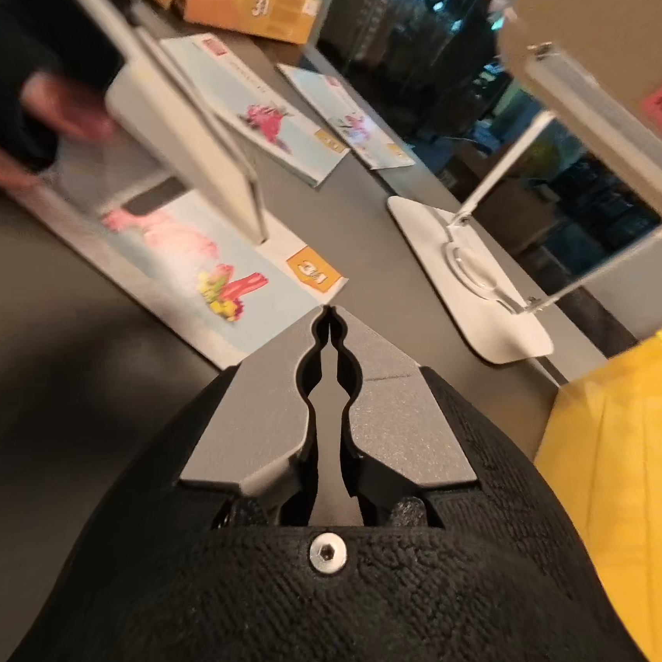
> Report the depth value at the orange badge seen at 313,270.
roughly 23.7 centimetres
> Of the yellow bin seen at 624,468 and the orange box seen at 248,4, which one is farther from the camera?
the orange box
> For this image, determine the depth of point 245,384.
roughly 8.9 centimetres
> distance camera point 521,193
roughly 235.4 centimetres
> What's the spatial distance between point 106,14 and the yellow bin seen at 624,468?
roughly 29.0 centimetres
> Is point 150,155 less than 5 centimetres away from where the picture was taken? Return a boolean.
false
